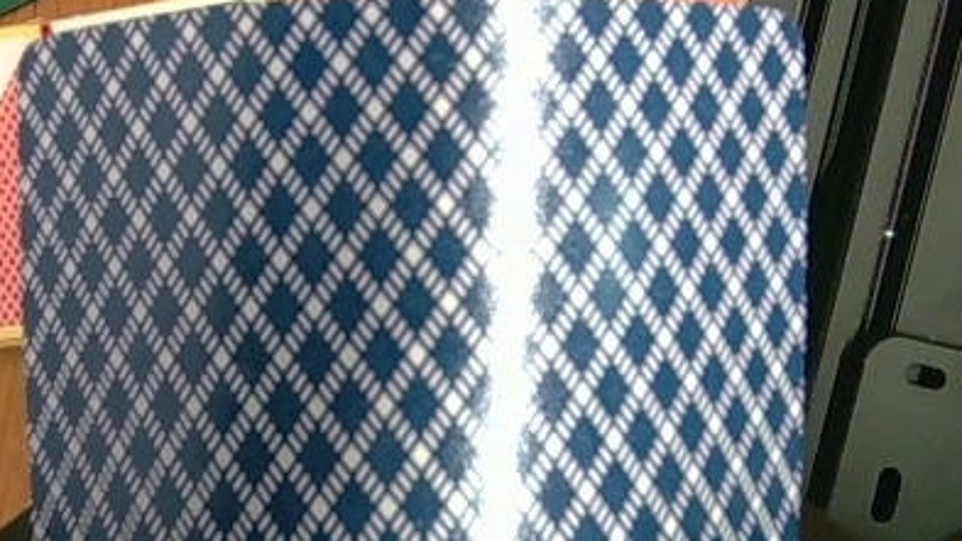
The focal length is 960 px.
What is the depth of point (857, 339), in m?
0.279
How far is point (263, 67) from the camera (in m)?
0.062
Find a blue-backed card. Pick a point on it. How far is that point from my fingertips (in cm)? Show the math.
Where the fingertips would meet: pixel (426, 528), depth ≈ 9.5 cm
Blue-backed card: pixel (417, 375), depth ≈ 5.9 cm
Forward = object depth - fingertip depth = 5.9 - 9.5 = -3.6 cm
Right of the fingertips ≈ -0.1 cm
Down from the fingertips ≈ -2.3 cm
Total distance = √(forward² + right² + down²) = √((-3.6)² + (-0.1)² + (-2.3)²) = 4.3 cm
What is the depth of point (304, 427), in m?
0.060
